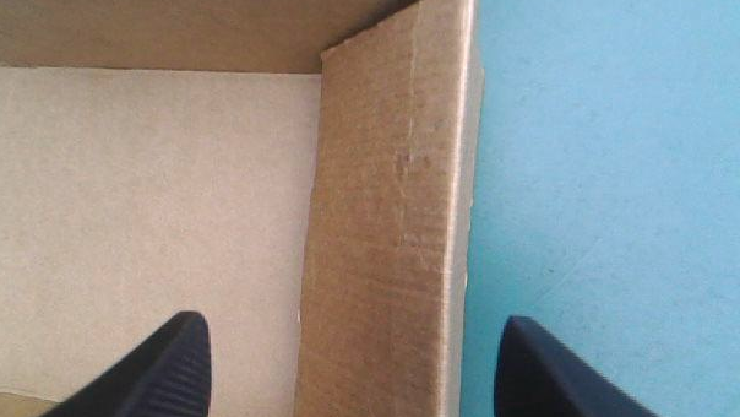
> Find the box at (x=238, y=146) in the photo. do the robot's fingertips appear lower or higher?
lower
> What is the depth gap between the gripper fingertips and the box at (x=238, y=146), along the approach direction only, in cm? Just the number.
18.5
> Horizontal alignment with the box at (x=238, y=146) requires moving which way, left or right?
left
